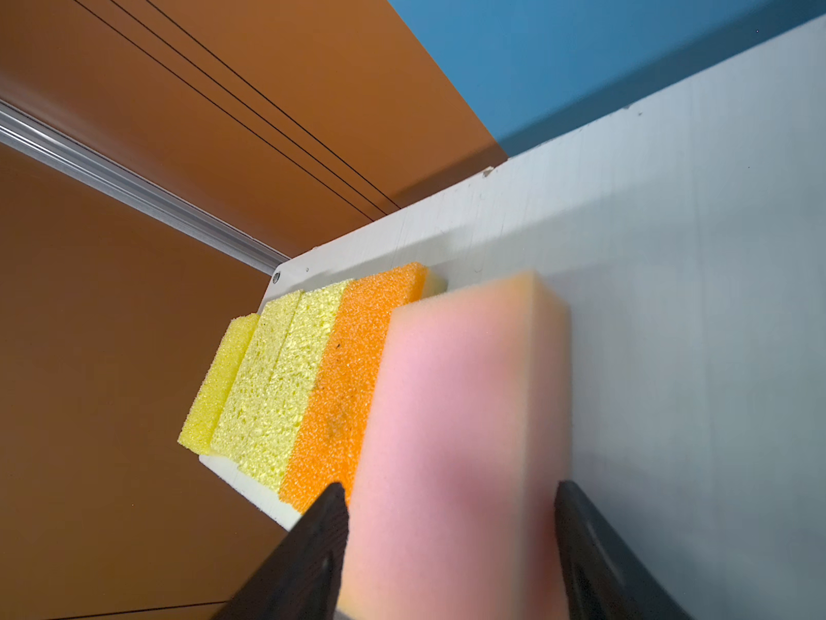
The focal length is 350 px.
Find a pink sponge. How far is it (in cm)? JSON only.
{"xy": [463, 466], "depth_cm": 10.0}
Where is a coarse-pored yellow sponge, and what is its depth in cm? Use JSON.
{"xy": [232, 433], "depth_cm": 25.7}
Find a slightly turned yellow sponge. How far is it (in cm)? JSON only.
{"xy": [215, 388], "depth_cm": 31.1}
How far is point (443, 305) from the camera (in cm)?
13.3
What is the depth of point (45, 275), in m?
0.556
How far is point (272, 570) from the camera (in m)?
0.065
